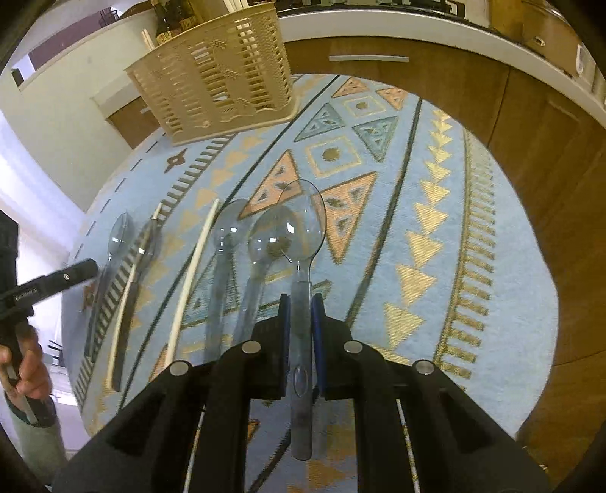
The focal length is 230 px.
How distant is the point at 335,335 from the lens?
88 millimetres

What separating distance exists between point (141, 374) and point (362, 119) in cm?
32.6

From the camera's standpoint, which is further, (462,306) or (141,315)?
(141,315)

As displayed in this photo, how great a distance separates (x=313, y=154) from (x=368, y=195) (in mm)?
70

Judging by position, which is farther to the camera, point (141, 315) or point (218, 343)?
point (141, 315)

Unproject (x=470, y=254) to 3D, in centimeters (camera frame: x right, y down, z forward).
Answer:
(12.1, 0.6, 13.5)

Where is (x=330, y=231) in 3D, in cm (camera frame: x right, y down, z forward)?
(2.0, -1.1, 16.5)

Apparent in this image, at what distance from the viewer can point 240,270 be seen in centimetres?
16.3

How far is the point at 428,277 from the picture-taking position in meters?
0.135

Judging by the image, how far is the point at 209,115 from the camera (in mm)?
231

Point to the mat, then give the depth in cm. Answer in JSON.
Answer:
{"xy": [474, 341], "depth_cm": 10.9}

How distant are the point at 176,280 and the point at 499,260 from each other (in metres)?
0.255

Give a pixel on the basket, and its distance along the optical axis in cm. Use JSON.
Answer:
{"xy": [216, 72], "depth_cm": 18.0}

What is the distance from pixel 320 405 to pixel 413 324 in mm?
74

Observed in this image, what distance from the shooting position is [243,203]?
193mm

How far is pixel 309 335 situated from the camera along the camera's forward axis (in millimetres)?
125

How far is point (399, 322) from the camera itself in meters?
0.127

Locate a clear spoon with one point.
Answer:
(303,228)

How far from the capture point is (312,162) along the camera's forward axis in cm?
20.1
